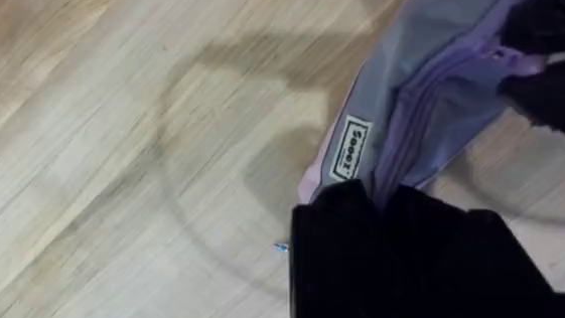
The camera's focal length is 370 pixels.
depth of the planks @ column 115, row 159
=> 29.4 centimeters
depth from camera for the spot at column 118, row 152
=> 29.2 centimeters
Give me the depth of the spot at column 1, row 295.
=> 32.3 centimeters
How long would a straight line from the planks @ column 115, row 159 to the spot at column 22, row 41 be?
=> 11.3 centimeters
Tell me the distance from the viewpoint to the spot at column 22, row 41.
=> 28.4 centimeters
Straight-line distance, the spot at column 31, row 266 to the spot at column 500, row 178?
=> 38.7 centimeters
I want to know how far the spot at column 95, row 165 is from the spot at column 118, row 152.
=> 2.3 centimeters
